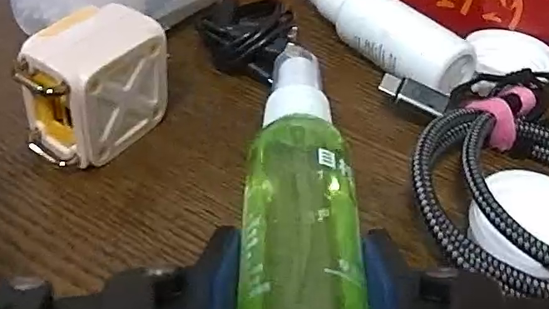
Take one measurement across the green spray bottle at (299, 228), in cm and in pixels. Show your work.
Actual size: about 2.6 cm
Edges: (240, 228), (359, 228)
Size in pixels = 359 - 240 = 119 px
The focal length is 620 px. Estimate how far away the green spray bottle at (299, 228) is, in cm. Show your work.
Depth = focal length * actual size / size in pixels = 620 * 2.6 / 119 = 13.5 cm
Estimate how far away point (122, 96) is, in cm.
19.7
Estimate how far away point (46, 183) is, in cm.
19.4
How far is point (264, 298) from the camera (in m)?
0.115
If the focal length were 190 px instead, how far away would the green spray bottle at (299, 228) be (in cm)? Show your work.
Depth = focal length * actual size / size in pixels = 190 * 2.6 / 119 = 4.2 cm
